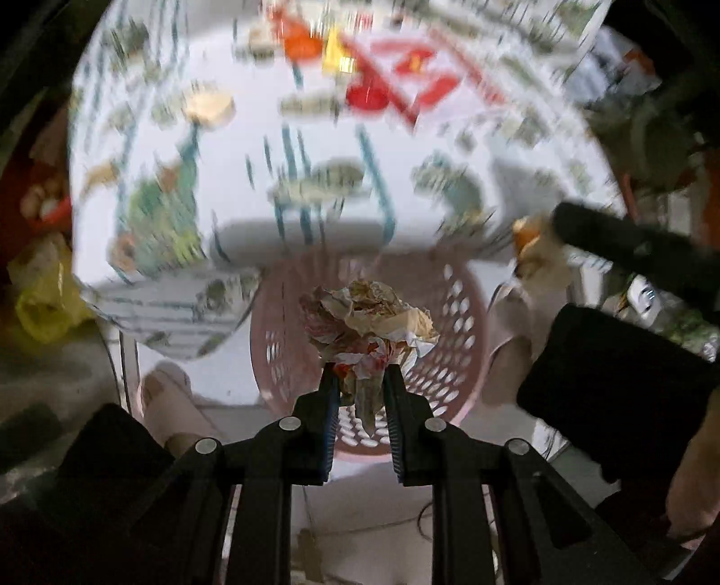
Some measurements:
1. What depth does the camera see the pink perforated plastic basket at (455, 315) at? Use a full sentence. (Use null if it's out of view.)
The pink perforated plastic basket at (455, 315) sits 320 mm from the camera.
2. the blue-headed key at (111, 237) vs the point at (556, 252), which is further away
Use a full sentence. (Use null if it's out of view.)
null
